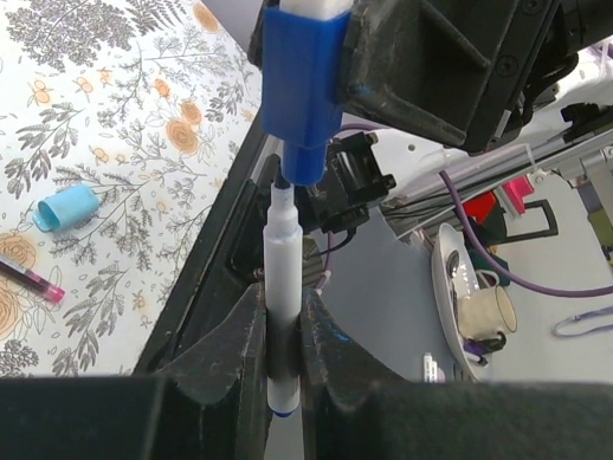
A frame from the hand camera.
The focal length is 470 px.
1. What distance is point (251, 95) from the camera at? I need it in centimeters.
61.9
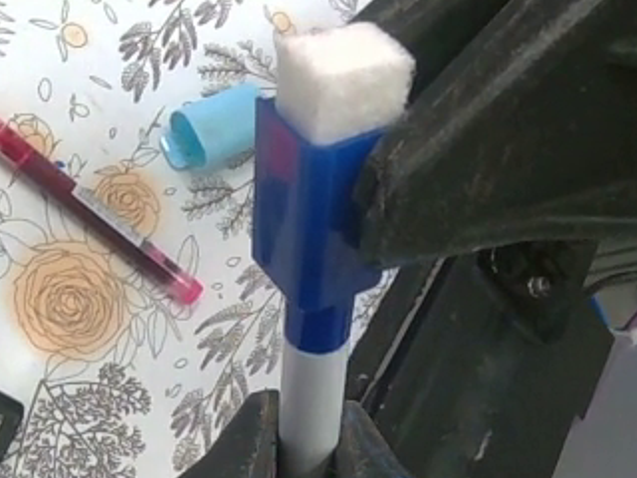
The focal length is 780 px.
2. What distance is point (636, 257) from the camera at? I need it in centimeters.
49.8
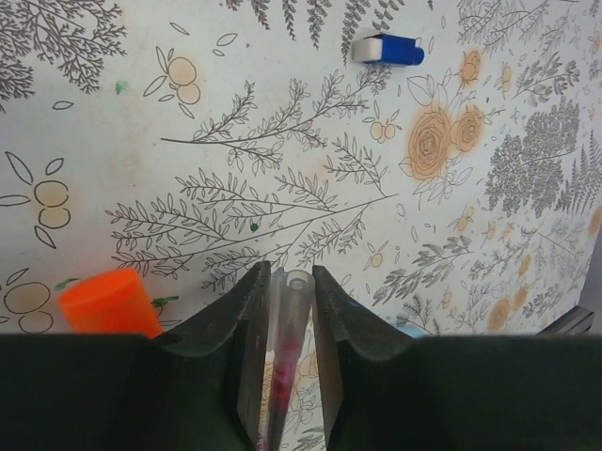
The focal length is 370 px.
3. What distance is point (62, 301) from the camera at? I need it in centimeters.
12.0
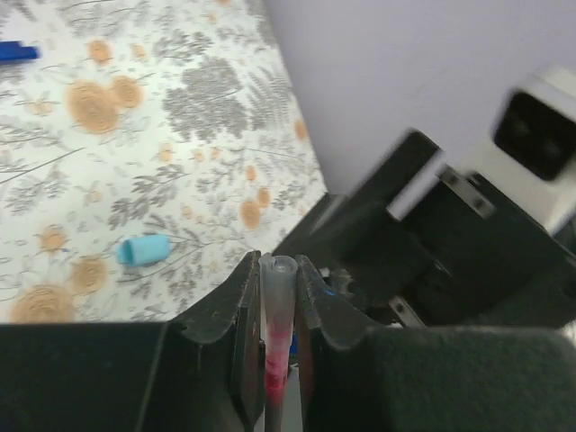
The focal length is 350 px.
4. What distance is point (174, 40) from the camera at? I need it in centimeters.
38.9
